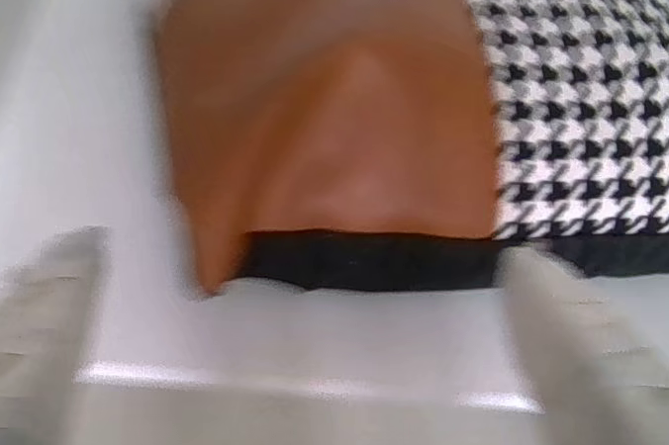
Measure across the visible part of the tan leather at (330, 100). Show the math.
Real span ≈ 17.1 cm
Edges: (168, 133), (487, 70)
Span in pixels = √((487 - 168)² + (133 - 70)²) = 325 px
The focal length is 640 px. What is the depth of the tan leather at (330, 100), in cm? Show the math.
Depth = focal length · real span / span in pixels = 640 · 17.1 / 325 = 33.7 cm
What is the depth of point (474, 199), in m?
0.341
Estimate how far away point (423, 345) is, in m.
0.376
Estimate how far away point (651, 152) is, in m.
0.352
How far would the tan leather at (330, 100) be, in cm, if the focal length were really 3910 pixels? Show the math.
Depth = focal length · real span / span in pixels = 3910 · 17.1 / 325 = 205.7 cm
